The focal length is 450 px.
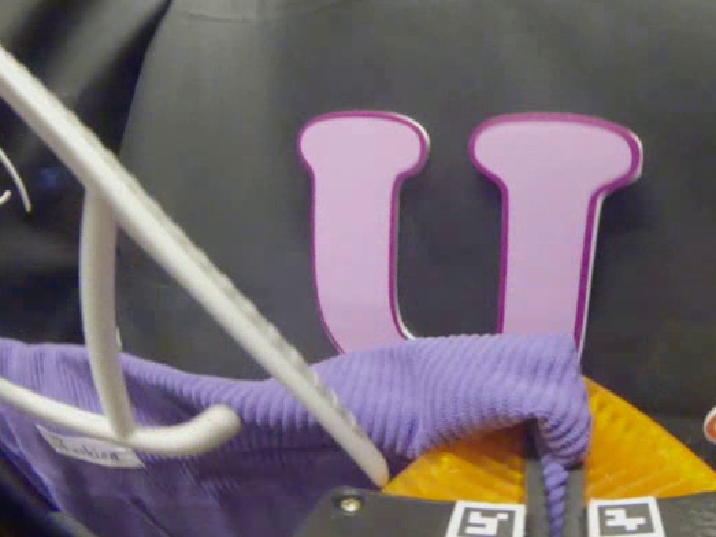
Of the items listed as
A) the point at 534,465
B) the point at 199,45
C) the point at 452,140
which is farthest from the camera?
the point at 199,45

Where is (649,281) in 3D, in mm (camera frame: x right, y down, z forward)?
(194, 16, 248)

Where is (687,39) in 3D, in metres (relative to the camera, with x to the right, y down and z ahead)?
(0.212, -0.180, 0.195)

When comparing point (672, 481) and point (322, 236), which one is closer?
point (672, 481)

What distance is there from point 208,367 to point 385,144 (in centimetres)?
36.0

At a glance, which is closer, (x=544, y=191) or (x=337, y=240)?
(x=544, y=191)

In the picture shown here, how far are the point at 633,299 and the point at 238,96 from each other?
46.7 cm

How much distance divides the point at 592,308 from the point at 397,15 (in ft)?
1.094

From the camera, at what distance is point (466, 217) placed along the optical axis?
325 mm

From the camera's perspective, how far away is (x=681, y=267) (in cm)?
23.1

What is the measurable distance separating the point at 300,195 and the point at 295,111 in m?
0.097

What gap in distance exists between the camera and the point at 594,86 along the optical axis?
24.6 cm

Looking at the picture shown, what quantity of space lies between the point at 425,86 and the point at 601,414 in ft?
1.033

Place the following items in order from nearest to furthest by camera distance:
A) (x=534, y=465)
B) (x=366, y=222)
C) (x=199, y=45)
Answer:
(x=534, y=465)
(x=366, y=222)
(x=199, y=45)

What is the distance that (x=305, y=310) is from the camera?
1.396 feet

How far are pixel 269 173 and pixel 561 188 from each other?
0.962 ft

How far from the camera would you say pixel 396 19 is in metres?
0.341

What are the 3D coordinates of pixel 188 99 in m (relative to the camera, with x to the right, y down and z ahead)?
(-0.243, -0.220, 0.505)

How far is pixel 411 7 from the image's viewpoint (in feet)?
1.084

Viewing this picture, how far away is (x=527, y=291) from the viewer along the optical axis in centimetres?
30.7

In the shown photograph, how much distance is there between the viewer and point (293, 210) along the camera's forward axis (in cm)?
42.3

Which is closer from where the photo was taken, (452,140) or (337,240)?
(452,140)

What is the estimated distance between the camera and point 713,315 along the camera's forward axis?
22.1 cm
